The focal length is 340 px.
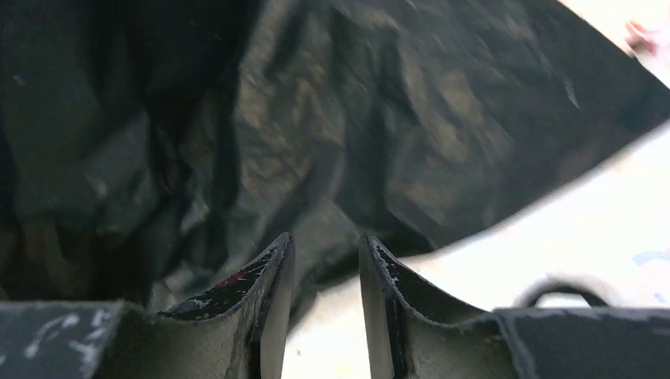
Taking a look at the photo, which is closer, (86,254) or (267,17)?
(267,17)

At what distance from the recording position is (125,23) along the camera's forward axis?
18.0cm

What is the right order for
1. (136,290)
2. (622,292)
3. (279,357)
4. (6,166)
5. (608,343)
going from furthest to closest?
(136,290) > (622,292) > (6,166) > (279,357) > (608,343)

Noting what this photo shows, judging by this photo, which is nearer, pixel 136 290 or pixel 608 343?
pixel 608 343

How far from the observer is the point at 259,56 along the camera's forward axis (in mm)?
206

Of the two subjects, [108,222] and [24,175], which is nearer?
[24,175]

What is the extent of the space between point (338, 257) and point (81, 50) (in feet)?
0.585

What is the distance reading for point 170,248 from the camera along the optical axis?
251mm

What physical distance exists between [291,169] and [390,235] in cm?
7.3

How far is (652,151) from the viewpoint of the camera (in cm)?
21.8

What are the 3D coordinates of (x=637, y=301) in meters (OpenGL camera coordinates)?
(0.199, -0.074, -0.222)

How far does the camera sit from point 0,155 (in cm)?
14.7

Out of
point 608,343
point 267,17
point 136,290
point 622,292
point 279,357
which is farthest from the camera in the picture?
point 136,290

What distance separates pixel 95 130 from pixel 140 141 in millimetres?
38

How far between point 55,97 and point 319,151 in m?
0.133

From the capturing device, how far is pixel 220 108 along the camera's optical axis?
22.5 cm

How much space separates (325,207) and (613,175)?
0.190m

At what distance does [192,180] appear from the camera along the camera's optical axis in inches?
9.62

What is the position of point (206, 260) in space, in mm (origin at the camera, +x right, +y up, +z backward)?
(-92, -51, -244)

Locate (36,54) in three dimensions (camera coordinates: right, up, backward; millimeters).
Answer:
(-125, 57, -143)

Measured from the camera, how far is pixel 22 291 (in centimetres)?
18.6

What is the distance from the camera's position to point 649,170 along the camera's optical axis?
218 mm

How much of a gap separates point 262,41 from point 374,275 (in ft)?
0.535
